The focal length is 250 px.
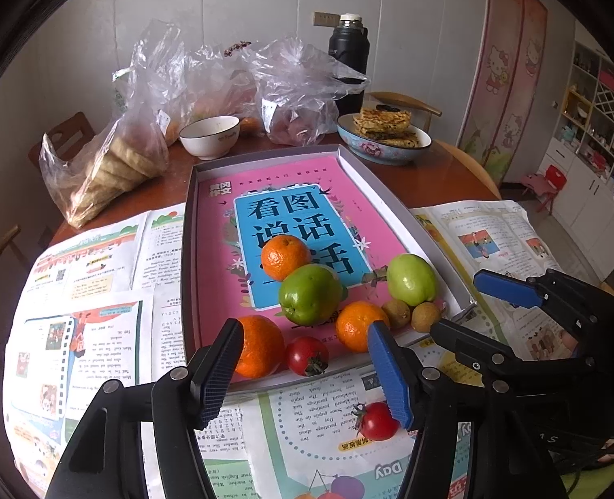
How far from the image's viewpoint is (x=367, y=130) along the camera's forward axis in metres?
0.389

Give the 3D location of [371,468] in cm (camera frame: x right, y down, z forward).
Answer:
(4.5, 15.2, 12.0)

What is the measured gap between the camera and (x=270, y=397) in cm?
16.0

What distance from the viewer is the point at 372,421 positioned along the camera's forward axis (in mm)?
129

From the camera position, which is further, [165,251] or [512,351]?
[165,251]

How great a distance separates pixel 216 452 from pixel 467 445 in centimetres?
19.5

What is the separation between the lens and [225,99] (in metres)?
0.422

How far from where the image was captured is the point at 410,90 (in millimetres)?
1078

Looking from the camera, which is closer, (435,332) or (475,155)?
(435,332)

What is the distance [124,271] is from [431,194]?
0.444 metres

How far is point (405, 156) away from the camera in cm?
37.4

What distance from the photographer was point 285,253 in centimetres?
20.0

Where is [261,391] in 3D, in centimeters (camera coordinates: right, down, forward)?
(-2.8, 8.5, 13.2)

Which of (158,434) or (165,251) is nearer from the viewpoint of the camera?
(158,434)

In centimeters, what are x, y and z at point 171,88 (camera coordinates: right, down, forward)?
(-23.8, -28.7, 32.6)

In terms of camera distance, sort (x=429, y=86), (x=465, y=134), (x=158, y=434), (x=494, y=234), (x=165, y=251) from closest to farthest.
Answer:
1. (x=158, y=434)
2. (x=165, y=251)
3. (x=494, y=234)
4. (x=429, y=86)
5. (x=465, y=134)

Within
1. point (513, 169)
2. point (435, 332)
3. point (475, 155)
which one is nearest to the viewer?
point (435, 332)

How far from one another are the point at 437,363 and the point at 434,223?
19.1 cm

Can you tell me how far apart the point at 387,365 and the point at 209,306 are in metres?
0.162

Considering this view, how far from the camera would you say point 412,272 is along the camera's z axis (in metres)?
0.185

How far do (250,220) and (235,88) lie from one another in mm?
328

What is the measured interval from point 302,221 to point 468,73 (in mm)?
1623

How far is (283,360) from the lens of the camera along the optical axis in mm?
152
